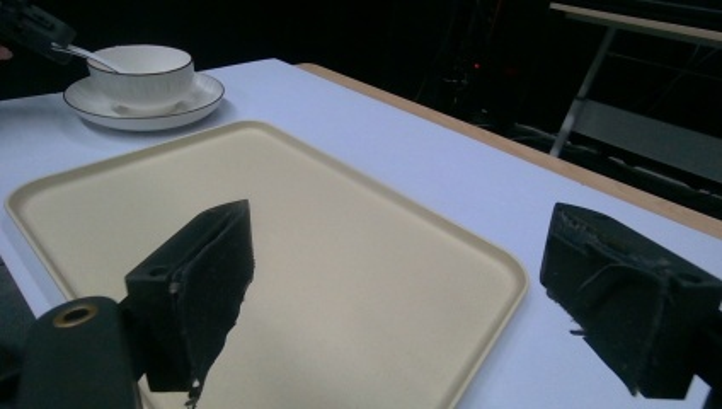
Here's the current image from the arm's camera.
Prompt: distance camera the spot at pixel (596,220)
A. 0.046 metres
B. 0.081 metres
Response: B

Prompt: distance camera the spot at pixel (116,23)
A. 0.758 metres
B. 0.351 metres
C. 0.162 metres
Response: A

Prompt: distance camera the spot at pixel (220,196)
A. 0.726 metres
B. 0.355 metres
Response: B

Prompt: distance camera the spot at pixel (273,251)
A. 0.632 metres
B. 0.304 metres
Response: B

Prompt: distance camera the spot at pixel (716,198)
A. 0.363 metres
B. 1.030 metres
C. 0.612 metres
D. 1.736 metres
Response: D

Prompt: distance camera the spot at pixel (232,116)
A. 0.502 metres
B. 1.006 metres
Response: A

